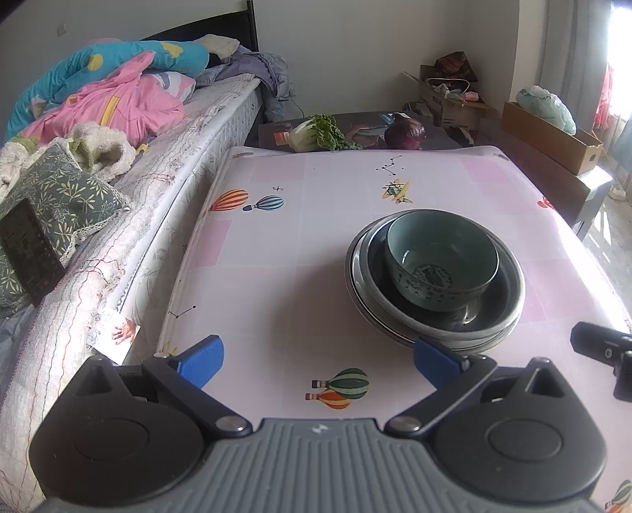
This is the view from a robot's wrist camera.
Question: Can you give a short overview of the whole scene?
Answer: A two-fingered gripper faces a pale pink surface holding a green bowl stacked on metal bowls. To the left is a bed piled with colourful bedding and a patterned pillow. Vegetables and cardboard boxes sit further back, near a bright curtained window on the right.

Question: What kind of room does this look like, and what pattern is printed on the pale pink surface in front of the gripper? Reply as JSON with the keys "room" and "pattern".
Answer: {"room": "bedroom", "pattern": "hot air balloons"}

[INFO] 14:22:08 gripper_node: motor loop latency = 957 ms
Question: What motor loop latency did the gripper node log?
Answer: The gripper node logged a motor loop latency of 957 ms.

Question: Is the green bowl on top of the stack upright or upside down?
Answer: Upright and empty

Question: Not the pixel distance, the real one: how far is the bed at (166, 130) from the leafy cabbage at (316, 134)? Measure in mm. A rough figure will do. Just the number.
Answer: 437

